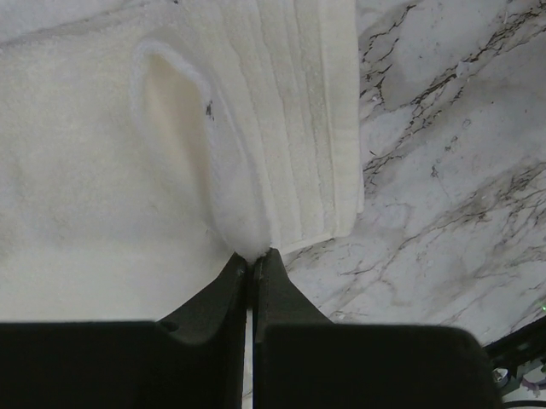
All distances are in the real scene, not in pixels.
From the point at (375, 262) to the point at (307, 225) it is 7.4 centimetres.
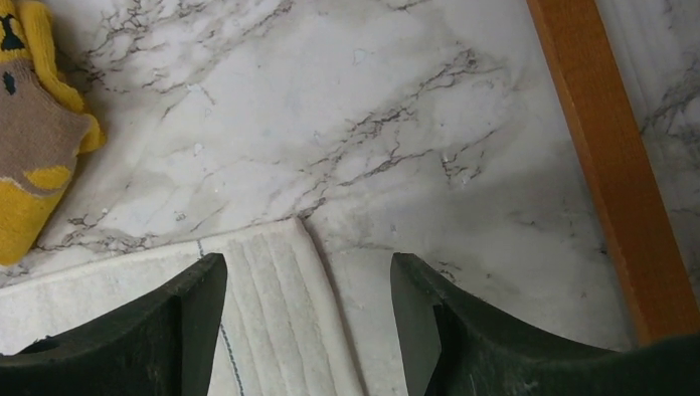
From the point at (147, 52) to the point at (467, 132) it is 18.5 centimetres.
